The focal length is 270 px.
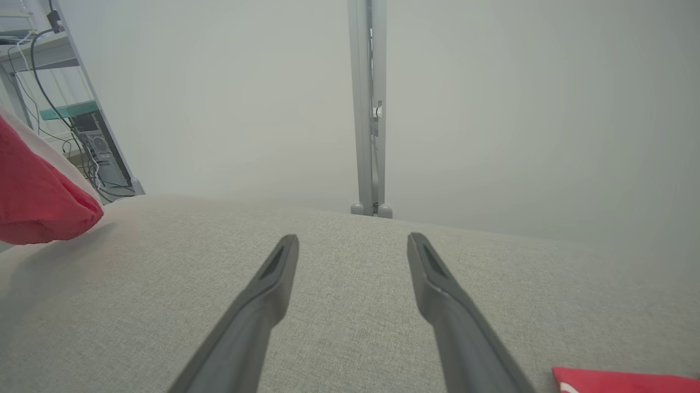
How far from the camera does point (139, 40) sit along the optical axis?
2.418 feet

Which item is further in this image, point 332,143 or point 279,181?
point 279,181

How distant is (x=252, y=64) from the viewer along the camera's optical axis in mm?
656

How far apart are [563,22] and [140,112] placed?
44.91 inches

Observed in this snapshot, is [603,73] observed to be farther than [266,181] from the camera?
No

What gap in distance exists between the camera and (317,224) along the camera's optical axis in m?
0.413

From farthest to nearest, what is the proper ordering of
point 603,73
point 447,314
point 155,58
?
1. point 155,58
2. point 603,73
3. point 447,314

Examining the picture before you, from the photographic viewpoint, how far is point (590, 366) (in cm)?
20.0

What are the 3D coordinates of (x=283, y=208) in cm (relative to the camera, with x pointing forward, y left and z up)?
(47.7, 11.6, 1.7)

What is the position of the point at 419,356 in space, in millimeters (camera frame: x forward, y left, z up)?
(214, -56, -110)

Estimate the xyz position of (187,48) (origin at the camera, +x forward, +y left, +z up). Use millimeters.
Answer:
(696, 425, 449)

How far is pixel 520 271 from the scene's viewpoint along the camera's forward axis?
0.986ft

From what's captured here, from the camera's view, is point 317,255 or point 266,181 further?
point 266,181

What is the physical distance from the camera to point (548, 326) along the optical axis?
0.766 ft

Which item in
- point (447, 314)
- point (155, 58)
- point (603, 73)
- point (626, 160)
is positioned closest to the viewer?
point (447, 314)

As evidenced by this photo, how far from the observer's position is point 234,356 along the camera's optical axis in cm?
6.1

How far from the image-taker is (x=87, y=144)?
1498mm

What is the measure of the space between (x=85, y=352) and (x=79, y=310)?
72 millimetres

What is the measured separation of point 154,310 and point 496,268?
372mm

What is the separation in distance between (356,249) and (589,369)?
243 mm

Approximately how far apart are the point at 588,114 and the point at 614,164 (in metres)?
0.113

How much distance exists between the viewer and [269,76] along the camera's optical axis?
0.656 m

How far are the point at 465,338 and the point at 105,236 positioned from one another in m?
0.545
